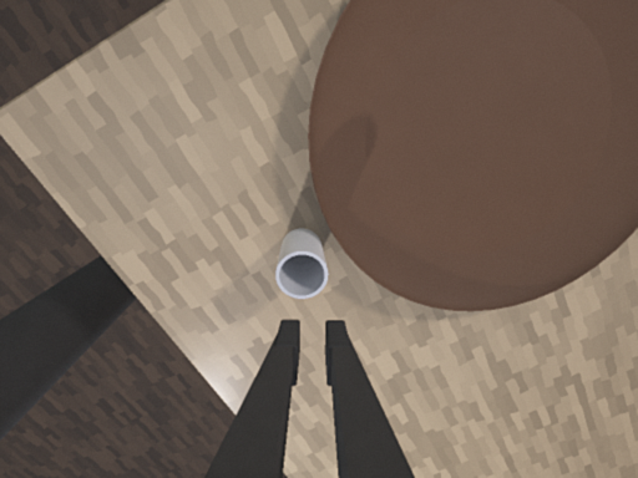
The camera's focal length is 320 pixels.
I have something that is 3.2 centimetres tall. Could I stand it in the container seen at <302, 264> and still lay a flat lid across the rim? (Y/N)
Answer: Y
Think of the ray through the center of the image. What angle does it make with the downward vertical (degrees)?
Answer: 19 degrees
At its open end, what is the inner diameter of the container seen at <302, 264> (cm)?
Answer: 2.9 centimetres
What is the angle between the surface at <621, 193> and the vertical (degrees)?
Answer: 66 degrees
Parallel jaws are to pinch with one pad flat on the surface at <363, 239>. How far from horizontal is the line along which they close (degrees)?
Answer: 65 degrees
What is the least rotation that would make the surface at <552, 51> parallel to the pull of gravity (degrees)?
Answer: 90 degrees
